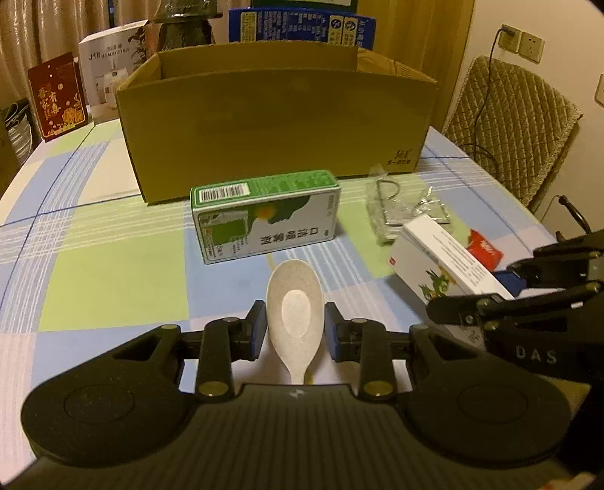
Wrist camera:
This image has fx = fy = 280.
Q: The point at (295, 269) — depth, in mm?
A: I'd estimate 164 mm.
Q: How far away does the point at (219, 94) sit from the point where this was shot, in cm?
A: Roughly 21.1 cm from the viewpoint.
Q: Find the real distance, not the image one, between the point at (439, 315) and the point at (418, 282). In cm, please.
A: Around 3.2 cm.
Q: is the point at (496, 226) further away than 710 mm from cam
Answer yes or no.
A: no
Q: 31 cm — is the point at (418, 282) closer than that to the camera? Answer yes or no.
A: yes
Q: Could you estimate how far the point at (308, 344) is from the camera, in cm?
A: 14.5 cm, roughly.
